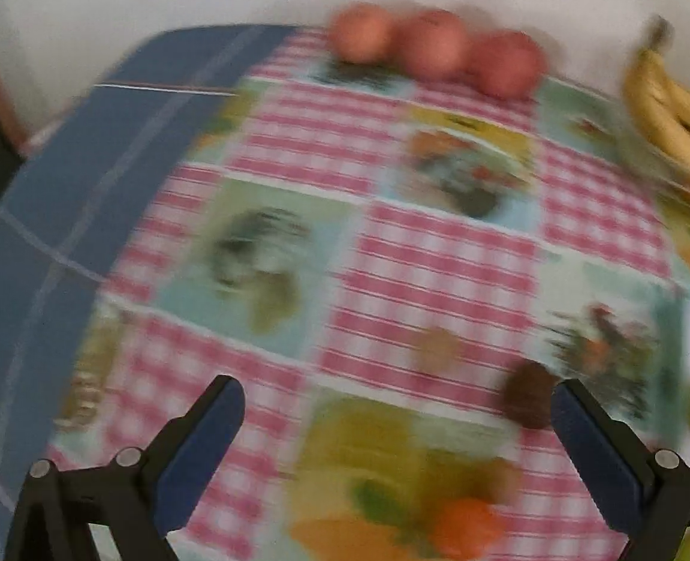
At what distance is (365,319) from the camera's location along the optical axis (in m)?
0.219

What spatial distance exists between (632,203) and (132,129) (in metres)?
0.494

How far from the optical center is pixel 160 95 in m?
0.348

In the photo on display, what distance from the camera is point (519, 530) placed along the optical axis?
155 millimetres

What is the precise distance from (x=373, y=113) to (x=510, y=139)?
122 millimetres

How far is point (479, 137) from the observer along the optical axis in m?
0.279

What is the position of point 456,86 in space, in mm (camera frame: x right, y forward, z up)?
(107, 322, 195)

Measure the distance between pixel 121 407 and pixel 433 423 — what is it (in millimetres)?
196

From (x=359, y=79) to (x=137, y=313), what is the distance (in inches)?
11.35

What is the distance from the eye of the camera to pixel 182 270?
241 millimetres

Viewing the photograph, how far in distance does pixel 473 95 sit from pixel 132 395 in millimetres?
382

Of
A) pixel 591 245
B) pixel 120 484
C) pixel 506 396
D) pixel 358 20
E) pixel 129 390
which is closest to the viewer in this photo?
pixel 120 484

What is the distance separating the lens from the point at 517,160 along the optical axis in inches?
10.47

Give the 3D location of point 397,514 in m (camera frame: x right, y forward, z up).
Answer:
(0.024, 0.168, -0.126)

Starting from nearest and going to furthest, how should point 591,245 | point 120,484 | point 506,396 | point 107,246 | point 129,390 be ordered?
point 120,484, point 506,396, point 129,390, point 591,245, point 107,246

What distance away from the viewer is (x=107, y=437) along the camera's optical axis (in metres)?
0.191

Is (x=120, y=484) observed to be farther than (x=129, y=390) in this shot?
No

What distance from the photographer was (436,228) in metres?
0.242

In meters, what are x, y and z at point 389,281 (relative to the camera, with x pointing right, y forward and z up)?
(0.028, 0.229, 0.000)

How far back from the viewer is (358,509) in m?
0.171

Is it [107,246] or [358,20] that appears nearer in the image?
[107,246]

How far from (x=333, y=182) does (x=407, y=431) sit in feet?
0.581

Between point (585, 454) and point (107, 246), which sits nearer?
point (585, 454)
